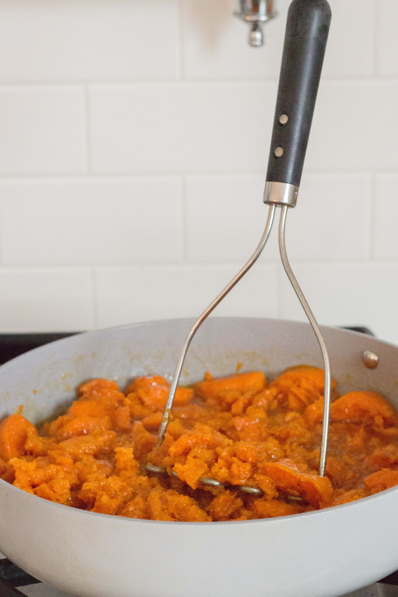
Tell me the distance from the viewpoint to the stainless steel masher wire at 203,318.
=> 51.5 cm
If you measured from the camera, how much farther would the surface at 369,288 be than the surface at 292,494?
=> 24.1 cm
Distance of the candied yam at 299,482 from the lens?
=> 44.4 cm
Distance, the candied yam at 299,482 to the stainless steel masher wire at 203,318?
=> 11.6 cm
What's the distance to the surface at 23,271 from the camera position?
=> 69.3 cm
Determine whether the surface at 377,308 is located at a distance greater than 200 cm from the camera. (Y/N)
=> N
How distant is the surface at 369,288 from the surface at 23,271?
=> 26.7 cm
